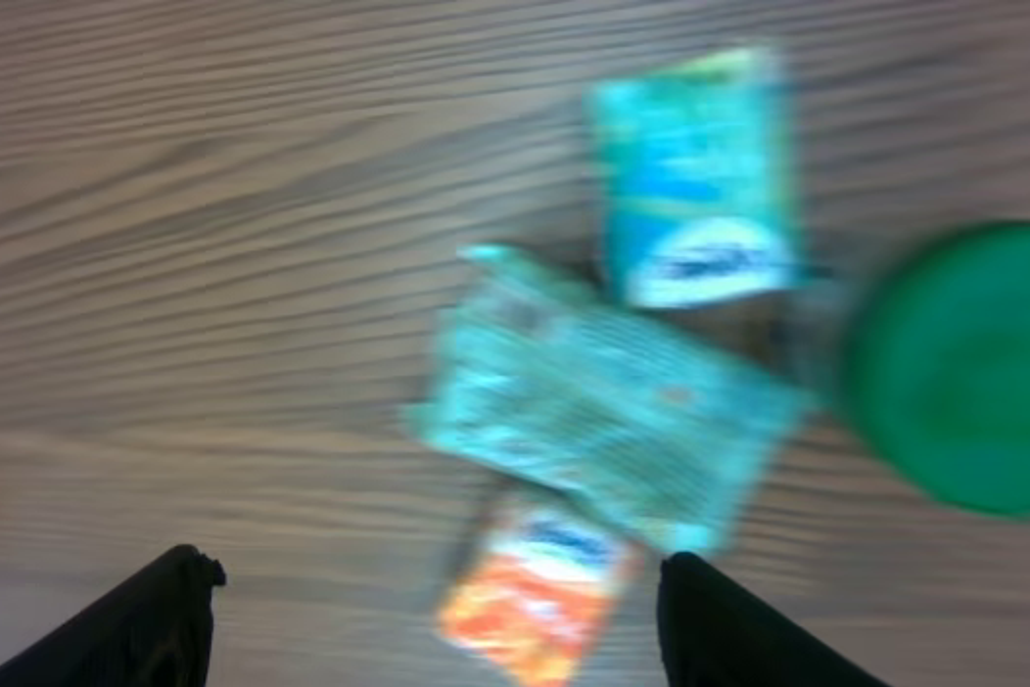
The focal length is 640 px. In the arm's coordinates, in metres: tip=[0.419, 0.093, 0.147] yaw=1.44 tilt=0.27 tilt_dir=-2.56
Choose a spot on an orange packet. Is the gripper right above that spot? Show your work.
Orange packet: pixel (527, 605)
Where the gripper would land: (521, 368)
Error right in the picture ≈ 0.006 m
Error up in the picture ≈ -0.088 m
Picture right, in the arm's axes = (cos(yaw), sin(yaw)) = (cos(1.44), sin(1.44)) = (0.130, 0.991)
Picture up, in the arm's axes = (-sin(yaw), cos(yaw)) = (-0.991, 0.130)
Move = error right × picture right + error up × picture up = 0.006 × (0.130, 0.991) + (-0.088) × (-0.991, 0.130) = (0.088, -0.005) m
Target = tip + move = (0.419, 0.093) + (0.088, -0.005) = (0.507, 0.088) m
Distance to move = √(0.088² + (-0.005)²) = 0.088 m
Lined up (within 0.02 m)? 0.088 ≥ 0.02, so no
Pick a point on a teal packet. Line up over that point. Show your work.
Teal packet: pixel (698, 247)
Where the gripper would land: (521, 368)
Error right in the picture ≈ 0.054 m
Error up in the picture ≈ 0.042 m
Picture right, in the arm's axes = (cos(yaw), sin(yaw)) = (cos(1.44), sin(1.44)) = (0.130, 0.991)
Picture up, in the arm's axes = (-sin(yaw), cos(yaw)) = (-0.991, 0.130)
Move = error right × picture right + error up × picture up = 0.054 × (0.130, 0.991) + 0.042 × (-0.991, 0.130) = (-0.035, 0.059) m
Target = tip + move = (0.419, 0.093) + (-0.035, 0.059) = (0.384, 0.152) m
Distance to move = √((-0.035)² + 0.059²) = 0.069 m
Lined up to begin with (within 0.02 m)? 0.069 ≥ 0.02, so no
